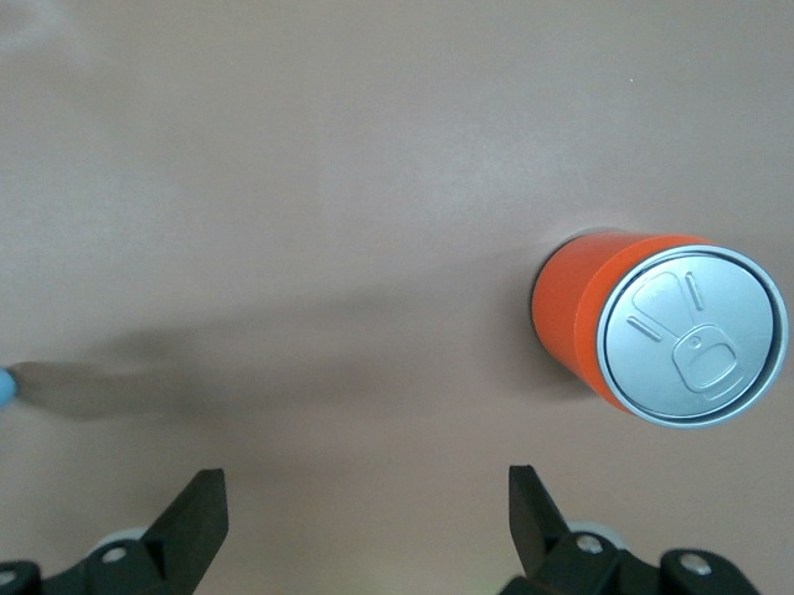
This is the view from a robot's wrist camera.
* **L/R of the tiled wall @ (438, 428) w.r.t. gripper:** Tiled wall not visible
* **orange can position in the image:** (659, 329)
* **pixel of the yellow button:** Can't see any yellow button
